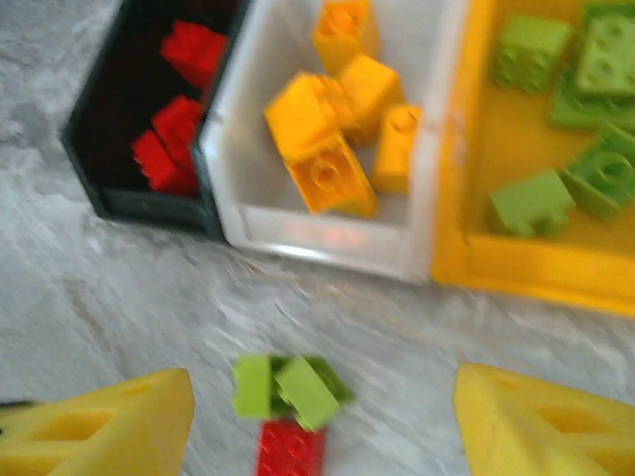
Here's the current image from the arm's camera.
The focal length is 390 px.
1. If the image were flipped horizontally, which would be further left, the lime green lego at (598, 178) or the red lego at (292, 451)?
Options: the red lego | the lime green lego
the lime green lego
2. With a horizontal ruler's zero at the left edge of the photo, which has the smaller reading, the lime green lego at (598, 178) or the red lego at (292, 451)?
Options: the red lego | the lime green lego
the red lego
3. Scanning this photo from top to bottom, which of the lime green lego at (598, 178) or the red lego at (292, 451) do you reach last?
Options: the lime green lego | the red lego
the red lego
4. If this image loads line by line from the top down, which of the red lego at (292, 451) or the lime green lego at (598, 178) appears on screen first?
Options: the lime green lego | the red lego
the lime green lego
